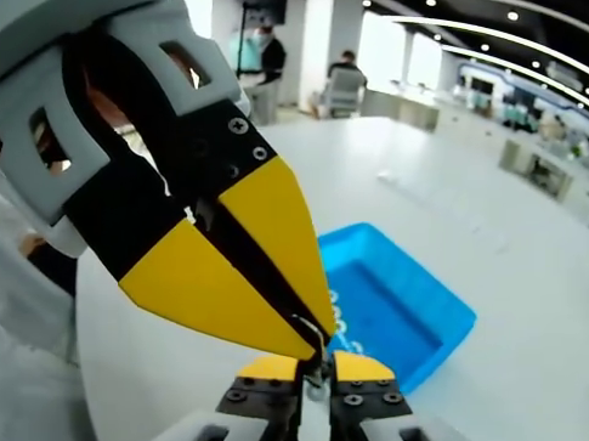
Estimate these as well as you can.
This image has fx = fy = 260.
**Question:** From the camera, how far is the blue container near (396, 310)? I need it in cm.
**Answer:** Approximately 25.7 centimetres.

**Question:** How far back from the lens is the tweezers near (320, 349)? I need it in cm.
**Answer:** It's roughly 7.7 centimetres from the lens.

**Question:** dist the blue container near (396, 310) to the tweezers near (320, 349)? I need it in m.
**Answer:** Approximately 0.217 metres.

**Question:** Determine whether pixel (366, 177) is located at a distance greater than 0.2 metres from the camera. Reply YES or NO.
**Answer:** YES

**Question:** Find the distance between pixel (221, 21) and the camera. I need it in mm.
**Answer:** About 2666 millimetres from the camera.

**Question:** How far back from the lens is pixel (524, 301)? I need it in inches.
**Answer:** Pixel (524, 301) sits about 9.8 inches away.

